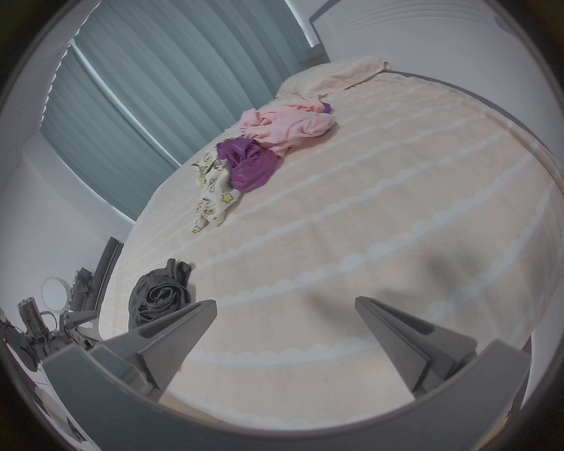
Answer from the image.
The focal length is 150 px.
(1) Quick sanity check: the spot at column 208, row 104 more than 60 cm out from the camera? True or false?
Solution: True
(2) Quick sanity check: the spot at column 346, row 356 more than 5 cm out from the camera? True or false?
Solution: True
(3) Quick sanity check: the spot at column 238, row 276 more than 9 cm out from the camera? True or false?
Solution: True
